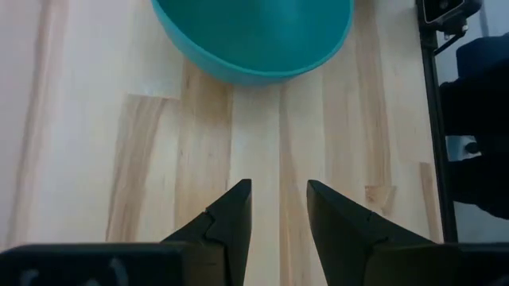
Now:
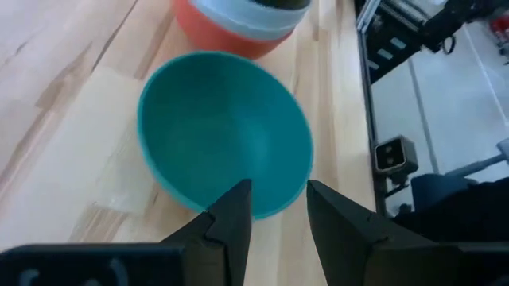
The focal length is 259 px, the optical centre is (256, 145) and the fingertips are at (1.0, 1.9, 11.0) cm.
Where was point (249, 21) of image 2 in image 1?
out of view
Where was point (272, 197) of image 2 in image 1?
[303, 57]
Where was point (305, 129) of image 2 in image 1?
out of view
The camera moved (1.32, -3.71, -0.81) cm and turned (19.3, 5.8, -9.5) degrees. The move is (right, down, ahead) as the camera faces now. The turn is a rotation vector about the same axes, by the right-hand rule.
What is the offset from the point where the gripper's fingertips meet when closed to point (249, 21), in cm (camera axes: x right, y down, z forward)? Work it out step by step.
Same point in image 1: out of view, so can't triangulate
Depth ~ 24.1 cm
Right of the camera ~ -0.7 cm
Down from the camera ~ -11.7 cm
From the fingertips = (right, down, depth) - fingertips = (-0.7, -11.7, 24.1) - (1.0, 1.9, 11.0) = (-1.7, -13.6, 13.1) cm
Would the fingertips close on that exact spot? no
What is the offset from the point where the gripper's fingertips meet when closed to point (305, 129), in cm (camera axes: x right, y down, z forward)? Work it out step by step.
Same point in image 1: out of view, so can't triangulate
Depth ~ 24.2 cm
Right of the camera = (x - centre x) * depth / focal length = (305 - 256) * 24.2 / 259 = 4.6 cm
Down from the camera = (y - centre y) * depth / focal length = (129 - 145) * 24.2 / 259 = -1.5 cm
From the fingertips = (right, down, depth) - fingertips = (4.6, -1.5, 24.2) - (1.0, 1.9, 11.0) = (3.6, -3.4, 13.2) cm
Would the fingertips close on that exact spot? no
